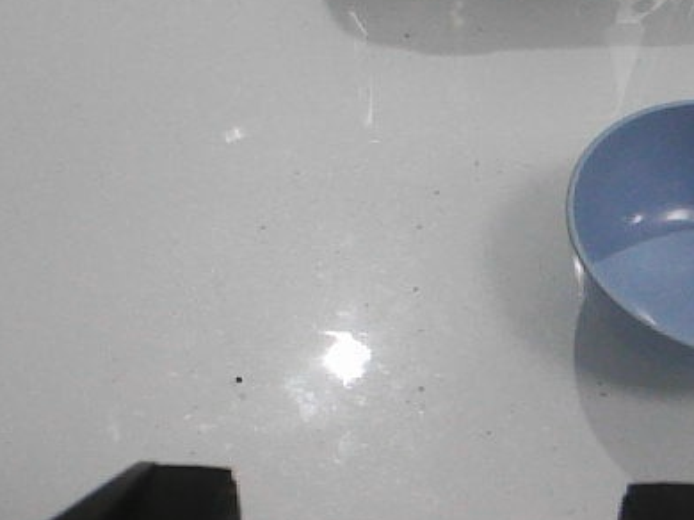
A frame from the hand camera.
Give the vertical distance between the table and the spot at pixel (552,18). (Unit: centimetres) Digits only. 0.0
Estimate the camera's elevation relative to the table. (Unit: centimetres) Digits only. 32.7
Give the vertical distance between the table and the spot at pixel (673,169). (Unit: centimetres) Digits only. 2.6
